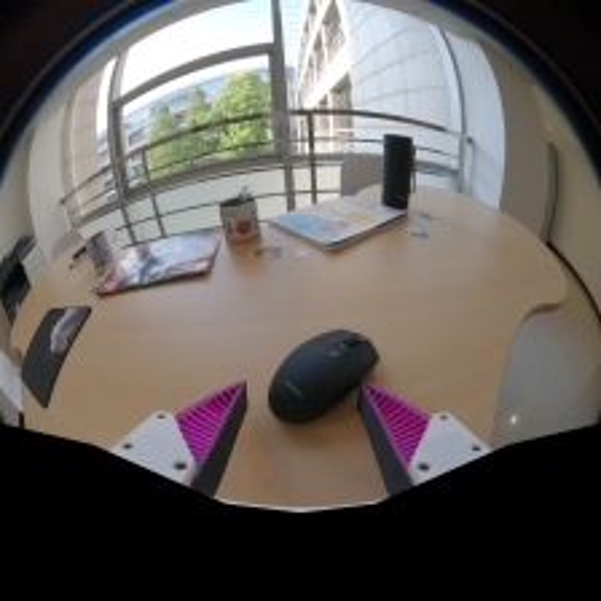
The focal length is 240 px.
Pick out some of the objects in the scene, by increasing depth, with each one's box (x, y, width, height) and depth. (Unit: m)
1. black computer mouse: [268, 330, 110, 94]; 0.177 m
2. white pen cup: [220, 196, 40, 48]; 0.395 m
3. magazine: [97, 228, 126, 67]; 0.421 m
4. magazine: [268, 196, 140, 54]; 0.473 m
5. black cylindrical speaker: [381, 134, 32, 75]; 0.478 m
6. chair: [341, 153, 43, 43]; 1.171 m

